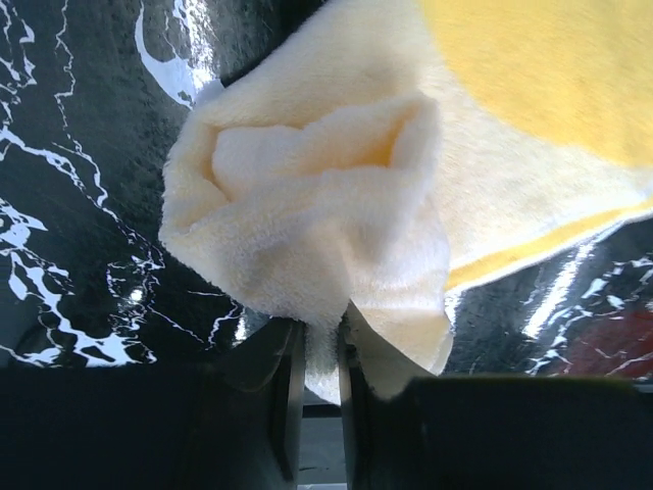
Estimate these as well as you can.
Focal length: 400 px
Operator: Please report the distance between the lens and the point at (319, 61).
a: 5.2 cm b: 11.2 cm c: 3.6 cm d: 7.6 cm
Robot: b
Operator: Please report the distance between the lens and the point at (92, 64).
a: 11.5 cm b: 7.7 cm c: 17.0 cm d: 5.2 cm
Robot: a
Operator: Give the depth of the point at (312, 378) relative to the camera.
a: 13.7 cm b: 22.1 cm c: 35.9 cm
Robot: a
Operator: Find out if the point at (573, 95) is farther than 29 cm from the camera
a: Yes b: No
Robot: b
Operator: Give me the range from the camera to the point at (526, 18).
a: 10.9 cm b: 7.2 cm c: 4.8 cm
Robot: a
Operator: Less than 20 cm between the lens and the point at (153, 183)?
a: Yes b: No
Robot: a
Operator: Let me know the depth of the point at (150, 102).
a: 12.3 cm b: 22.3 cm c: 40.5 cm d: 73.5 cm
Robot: a
